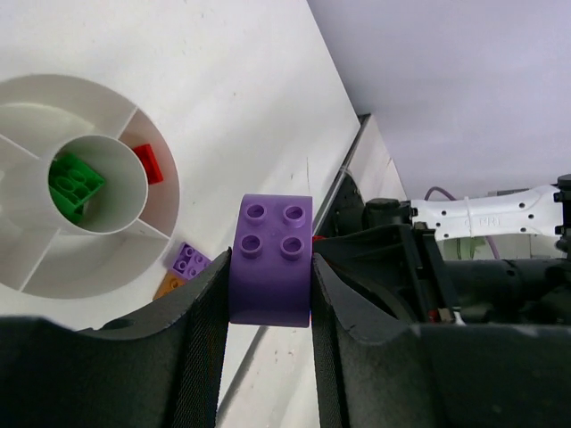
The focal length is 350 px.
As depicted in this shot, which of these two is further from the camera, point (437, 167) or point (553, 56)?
point (437, 167)

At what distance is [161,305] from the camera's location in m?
0.089

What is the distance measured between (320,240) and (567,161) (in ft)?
2.157

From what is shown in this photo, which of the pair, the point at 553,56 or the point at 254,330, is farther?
the point at 553,56

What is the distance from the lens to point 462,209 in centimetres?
51.2

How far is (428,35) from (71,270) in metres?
0.656

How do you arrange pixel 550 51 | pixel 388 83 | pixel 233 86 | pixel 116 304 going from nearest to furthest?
pixel 116 304 → pixel 233 86 → pixel 550 51 → pixel 388 83

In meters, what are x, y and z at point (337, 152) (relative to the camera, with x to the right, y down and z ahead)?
(0.103, -0.124, 0.674)

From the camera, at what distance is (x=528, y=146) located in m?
0.694

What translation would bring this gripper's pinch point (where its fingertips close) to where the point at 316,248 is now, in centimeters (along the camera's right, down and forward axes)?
(3.4, 1.1, 16.2)

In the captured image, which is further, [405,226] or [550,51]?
[550,51]

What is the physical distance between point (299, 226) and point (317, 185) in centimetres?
47.5

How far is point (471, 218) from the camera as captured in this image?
50.6 centimetres

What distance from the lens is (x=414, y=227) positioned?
11.33 inches

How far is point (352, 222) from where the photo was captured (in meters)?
0.608

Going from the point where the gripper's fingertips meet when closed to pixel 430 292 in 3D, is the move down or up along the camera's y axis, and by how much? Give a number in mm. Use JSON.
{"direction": "down", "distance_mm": 39}

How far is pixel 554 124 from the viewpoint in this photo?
643mm

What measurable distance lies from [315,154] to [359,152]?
158 mm

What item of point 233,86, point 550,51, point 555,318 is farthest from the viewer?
point 550,51

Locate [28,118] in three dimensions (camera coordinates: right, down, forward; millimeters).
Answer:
(-197, -76, 266)

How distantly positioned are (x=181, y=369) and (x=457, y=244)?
0.799 metres

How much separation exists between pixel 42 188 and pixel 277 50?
44.3 centimetres

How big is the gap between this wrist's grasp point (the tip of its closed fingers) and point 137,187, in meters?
0.138

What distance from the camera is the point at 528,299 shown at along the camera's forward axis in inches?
10.03

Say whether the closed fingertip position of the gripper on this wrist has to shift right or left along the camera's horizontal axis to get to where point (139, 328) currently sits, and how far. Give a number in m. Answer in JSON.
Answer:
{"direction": "left", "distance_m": 0.023}

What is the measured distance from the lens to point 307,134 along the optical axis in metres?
0.597

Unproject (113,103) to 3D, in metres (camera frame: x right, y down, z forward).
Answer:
(-0.127, -0.084, 0.259)
